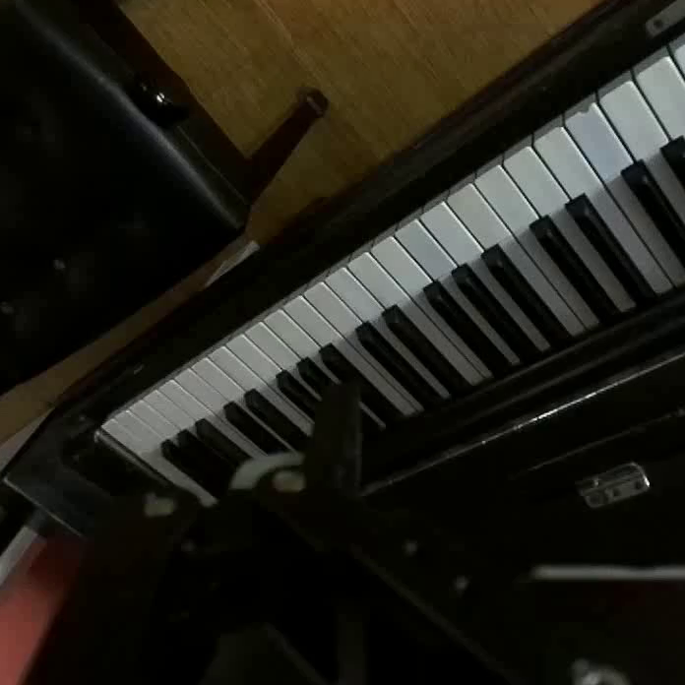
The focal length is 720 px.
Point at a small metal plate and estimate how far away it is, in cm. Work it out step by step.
Position in the image: (621, 484)
Edges: (583, 497), (645, 474)
Size in pixels = sqrt((645 - 583)^2 + (497 - 474)^2) = 66 px
Actual size: about 5.1 cm
Depth = focal length * actual size / size in pixels = 720 * 5.1 / 66 = 55.6 cm
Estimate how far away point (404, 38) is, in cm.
112.7
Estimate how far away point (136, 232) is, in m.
0.87
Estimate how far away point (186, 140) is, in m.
0.83
